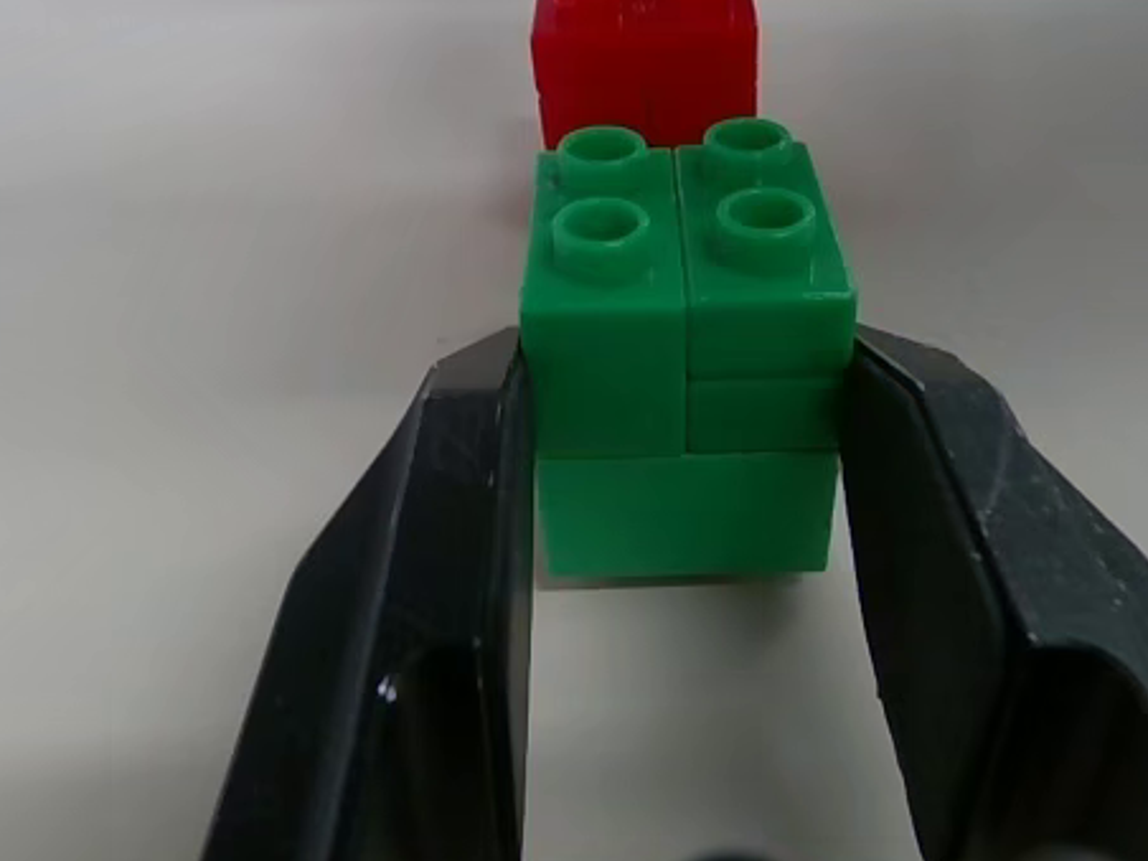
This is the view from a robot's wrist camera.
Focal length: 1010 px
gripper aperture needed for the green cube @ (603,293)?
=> 0.6 inches
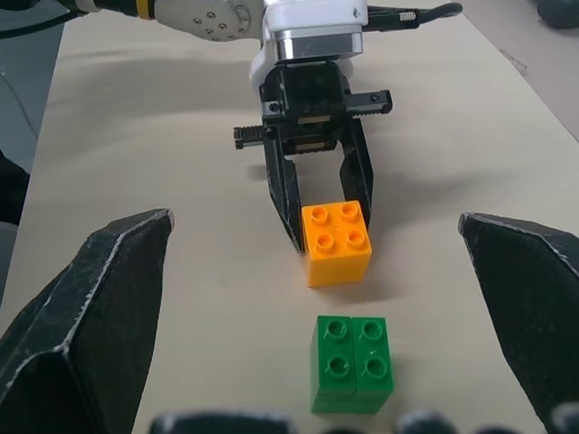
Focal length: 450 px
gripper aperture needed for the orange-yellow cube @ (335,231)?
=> 1.2 inches
